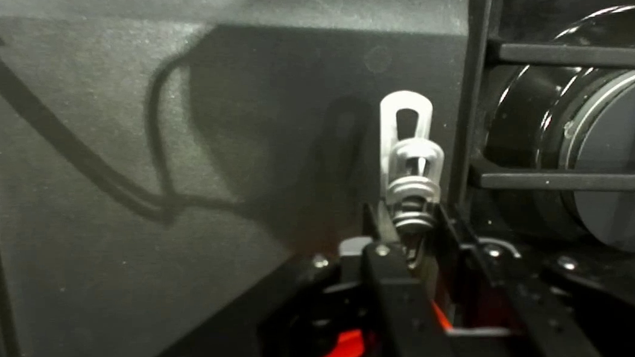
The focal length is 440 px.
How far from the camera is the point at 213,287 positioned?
228 millimetres

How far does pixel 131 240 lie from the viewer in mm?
218

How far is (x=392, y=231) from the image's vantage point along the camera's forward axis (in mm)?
142

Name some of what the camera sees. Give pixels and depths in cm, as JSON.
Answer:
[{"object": "metal utensil", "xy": [414, 169], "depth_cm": 17.0}]

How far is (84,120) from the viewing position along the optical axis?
0.200 meters

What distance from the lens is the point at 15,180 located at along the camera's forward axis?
0.678 feet

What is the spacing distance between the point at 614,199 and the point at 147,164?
25.5cm

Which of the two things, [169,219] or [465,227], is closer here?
[465,227]

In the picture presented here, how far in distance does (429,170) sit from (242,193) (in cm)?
9.1

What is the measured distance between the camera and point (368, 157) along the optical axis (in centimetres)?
21.1

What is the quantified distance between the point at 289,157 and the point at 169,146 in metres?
0.054

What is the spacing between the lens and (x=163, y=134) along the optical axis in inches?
8.03

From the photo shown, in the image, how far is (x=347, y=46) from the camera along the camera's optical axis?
0.196 meters

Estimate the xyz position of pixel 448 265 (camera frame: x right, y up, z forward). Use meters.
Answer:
(0.046, -0.031, 0.153)

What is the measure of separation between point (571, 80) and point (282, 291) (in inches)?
9.36

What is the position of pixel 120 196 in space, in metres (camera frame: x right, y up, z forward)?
(-0.092, -0.009, 0.211)

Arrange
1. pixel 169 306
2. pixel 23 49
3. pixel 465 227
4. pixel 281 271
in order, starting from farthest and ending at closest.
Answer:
1. pixel 169 306
2. pixel 23 49
3. pixel 465 227
4. pixel 281 271

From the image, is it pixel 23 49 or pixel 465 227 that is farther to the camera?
pixel 23 49
